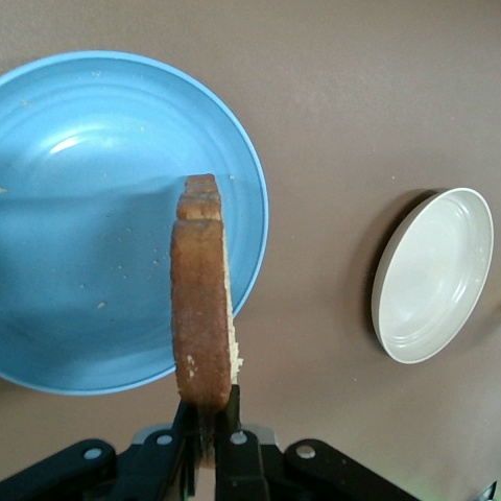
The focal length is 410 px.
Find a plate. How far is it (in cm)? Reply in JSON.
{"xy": [24, 240], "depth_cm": 22.2}
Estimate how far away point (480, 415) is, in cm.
69.1
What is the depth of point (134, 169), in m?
0.25
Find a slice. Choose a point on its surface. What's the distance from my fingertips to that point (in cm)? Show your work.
Where the fingertips would meet: at (211, 407), depth ~ 16.4 cm
Slice: at (203, 313), depth ~ 12.6 cm
Ahead = object depth - fingertip depth = 12.6 - 16.4 = -3.8 cm
Right of the fingertips ~ 0.0 cm
Down from the fingertips ~ -4.4 cm
Total distance = sqrt(ahead**2 + right**2 + down**2) = sqrt((-3.8)**2 + 0.0**2 + (-4.4)**2) = 5.8 cm
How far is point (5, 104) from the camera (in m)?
0.19
